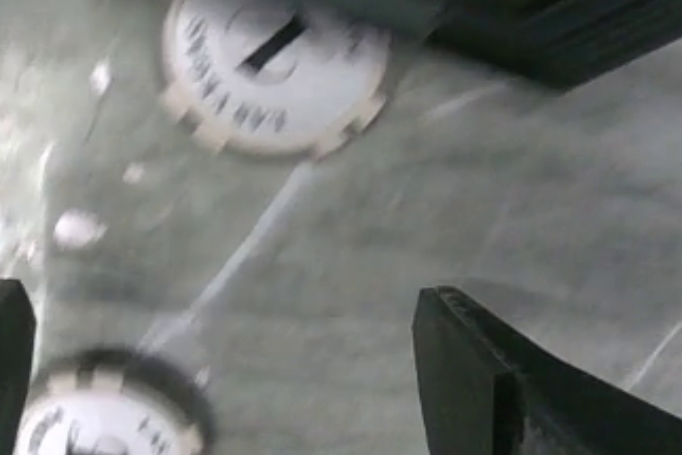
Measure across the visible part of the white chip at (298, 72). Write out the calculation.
True span ~ 3.5 cm
Edge pixels: (163, 56), (381, 83)
Span in the image = sqrt((381 - 163)**2 + (83 - 56)**2) = 220 px
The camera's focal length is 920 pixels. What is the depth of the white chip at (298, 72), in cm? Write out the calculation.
Depth = focal length * true span / span in the image = 920 * 3.5 / 220 = 14.6 cm
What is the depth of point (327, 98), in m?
0.149
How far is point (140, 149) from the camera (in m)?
0.156
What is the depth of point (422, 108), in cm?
15.2
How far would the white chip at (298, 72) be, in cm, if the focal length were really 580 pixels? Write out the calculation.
Depth = focal length * true span / span in the image = 580 * 3.5 / 220 = 9.2 cm
